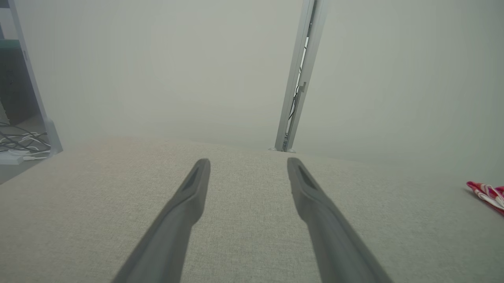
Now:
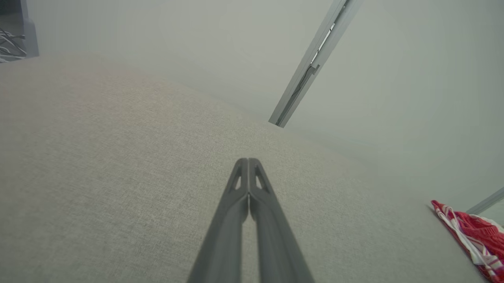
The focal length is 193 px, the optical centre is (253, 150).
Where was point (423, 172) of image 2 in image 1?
[453, 151]
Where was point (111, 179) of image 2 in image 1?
[127, 256]
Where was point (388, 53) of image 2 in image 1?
[368, 50]
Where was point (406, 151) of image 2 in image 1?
[425, 135]
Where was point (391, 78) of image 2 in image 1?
[380, 71]
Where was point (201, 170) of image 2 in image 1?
[208, 224]
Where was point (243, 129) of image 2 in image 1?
[244, 168]
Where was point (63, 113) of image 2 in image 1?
[82, 203]
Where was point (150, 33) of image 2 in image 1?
[149, 102]
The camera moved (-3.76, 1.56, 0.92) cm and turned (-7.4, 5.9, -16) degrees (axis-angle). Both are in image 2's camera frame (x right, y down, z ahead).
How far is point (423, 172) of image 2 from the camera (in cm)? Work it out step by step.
Same point in image 1: (453, 151)
Lens distortion: too large to triangulate
Depth by eye ≈ 81.3 cm
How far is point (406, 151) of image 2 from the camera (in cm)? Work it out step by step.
Same point in image 1: (425, 135)
Lens distortion: too large to triangulate
Depth by eye ≈ 77.2 cm
